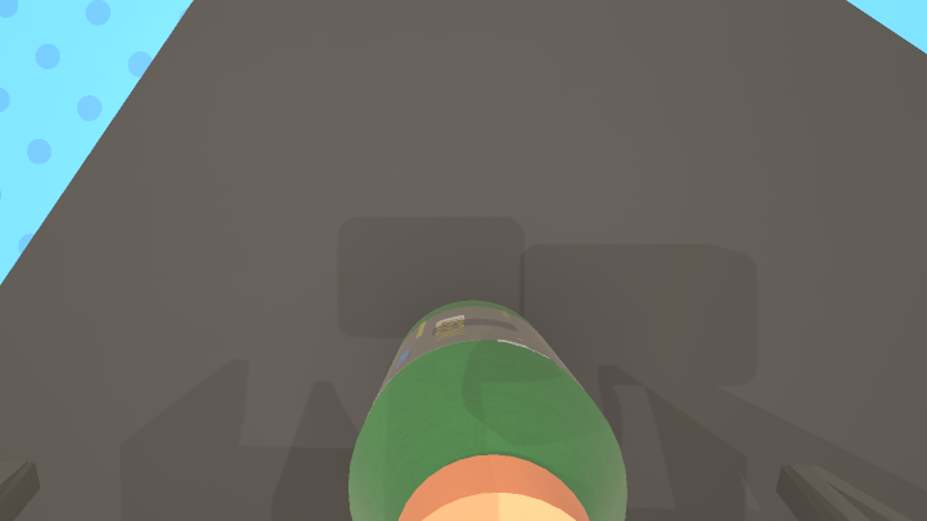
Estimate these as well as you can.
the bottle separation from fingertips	16mm
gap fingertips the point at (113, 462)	160mm
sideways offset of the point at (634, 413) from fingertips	69mm to the right
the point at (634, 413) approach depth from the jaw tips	96mm
